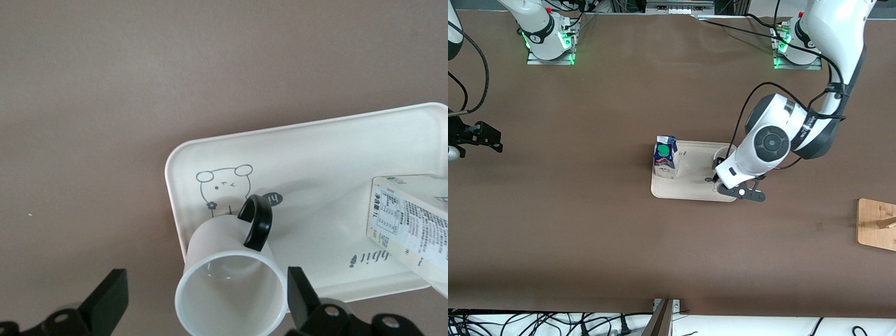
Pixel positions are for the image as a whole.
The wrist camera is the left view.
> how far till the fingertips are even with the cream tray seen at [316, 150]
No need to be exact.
About 13 centimetres
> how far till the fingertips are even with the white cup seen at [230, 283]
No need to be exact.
About 14 centimetres
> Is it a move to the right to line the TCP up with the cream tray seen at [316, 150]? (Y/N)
Y
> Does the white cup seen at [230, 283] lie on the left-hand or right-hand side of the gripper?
Right
